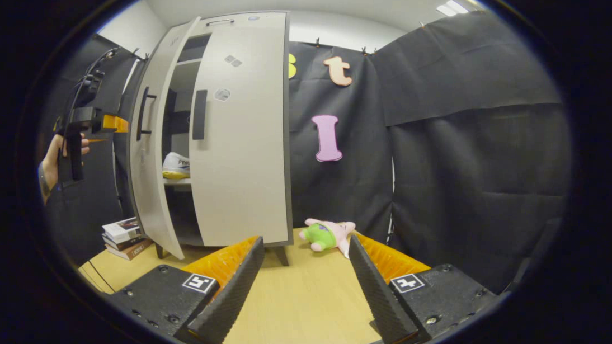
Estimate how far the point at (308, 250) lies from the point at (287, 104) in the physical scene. 576 mm
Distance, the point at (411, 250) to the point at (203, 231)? 1150 mm
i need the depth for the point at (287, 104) 463 mm
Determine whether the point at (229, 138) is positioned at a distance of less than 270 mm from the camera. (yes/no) No
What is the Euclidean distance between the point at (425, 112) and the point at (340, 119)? 499 mm
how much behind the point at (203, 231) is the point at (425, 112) 326 mm
